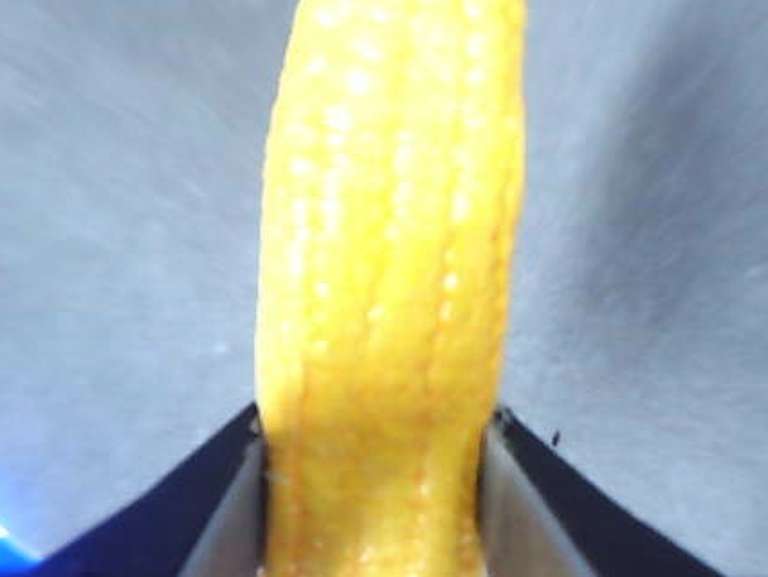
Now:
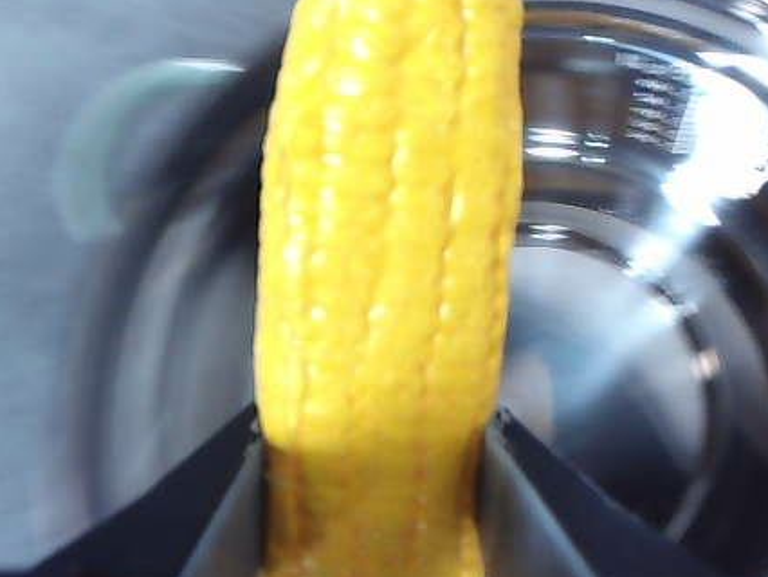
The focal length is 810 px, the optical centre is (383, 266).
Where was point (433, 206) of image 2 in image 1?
moved
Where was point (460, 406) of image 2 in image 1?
moved
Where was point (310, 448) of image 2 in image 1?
moved
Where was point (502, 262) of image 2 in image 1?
moved
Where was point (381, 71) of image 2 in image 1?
moved
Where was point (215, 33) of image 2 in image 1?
out of view
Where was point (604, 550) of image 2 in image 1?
on the gripper
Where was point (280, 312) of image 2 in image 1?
moved
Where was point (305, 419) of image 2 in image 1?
moved
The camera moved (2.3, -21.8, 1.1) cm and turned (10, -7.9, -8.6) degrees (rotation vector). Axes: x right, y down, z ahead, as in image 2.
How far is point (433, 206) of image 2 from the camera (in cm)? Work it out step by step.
In image 1: it moved, so can't triangulate
Depth by eye: about 10.7 cm
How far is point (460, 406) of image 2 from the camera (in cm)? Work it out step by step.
In image 1: it moved, so can't triangulate
Depth by eye: about 11.2 cm
